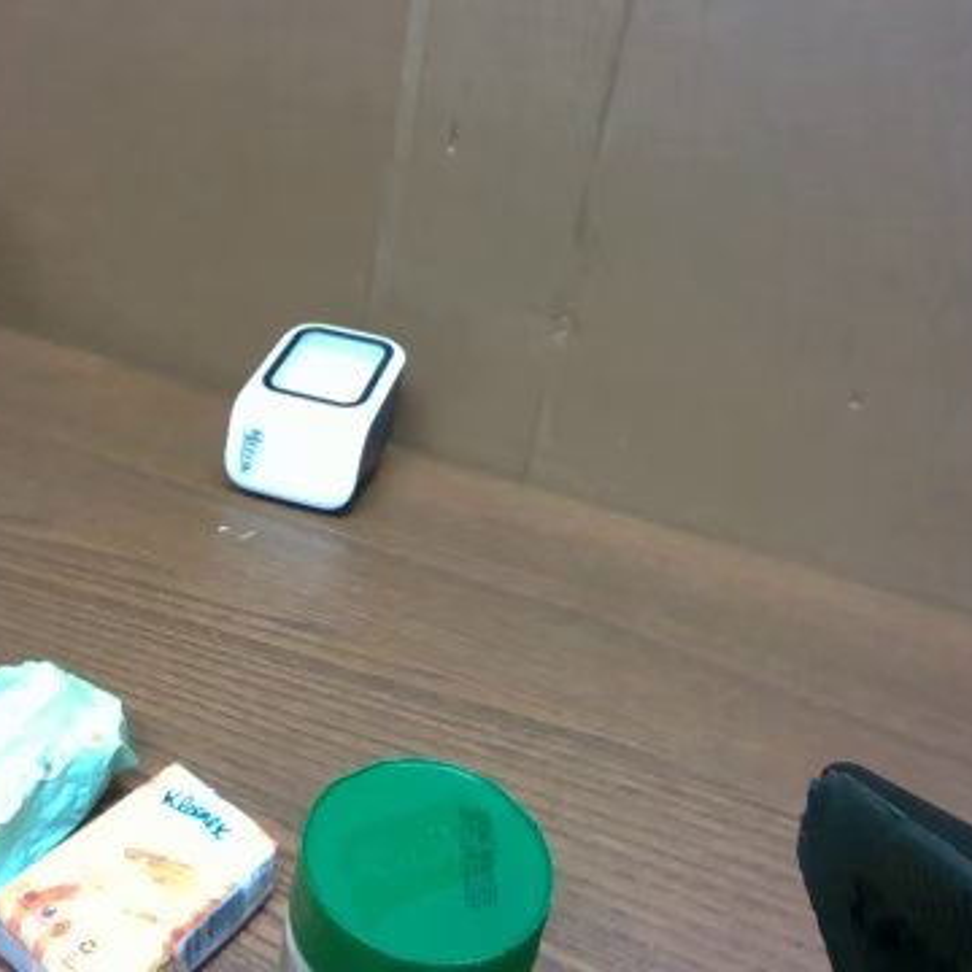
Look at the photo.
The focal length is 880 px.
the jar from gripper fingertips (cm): 13.5
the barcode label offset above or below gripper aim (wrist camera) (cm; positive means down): 16.8
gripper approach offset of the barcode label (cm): 11.8
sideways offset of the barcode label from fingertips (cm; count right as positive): -5.3
